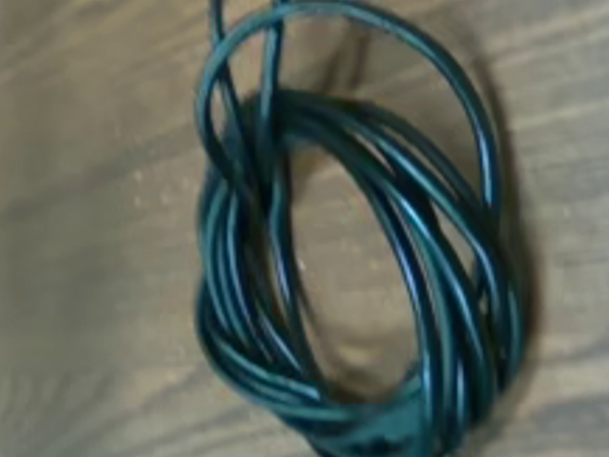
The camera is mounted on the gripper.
1. Pixel (262, 200) and pixel (91, 340): how much farther off is the second one (inches)? Tell me briefly.
4.8 inches more distance.
2. Pixel (427, 121) and pixel (102, 68): how much farther off is the second one (inches)? Tell me briefly.
4.6 inches more distance.
3. Pixel (296, 57) and pixel (96, 391): how much farther off is the second one (inches)? Tell me briefly.
5.1 inches more distance.
4. From this vantage point, how far off is pixel (155, 377) (inches)? Tell me briefly.
Approximately 15.1 inches.
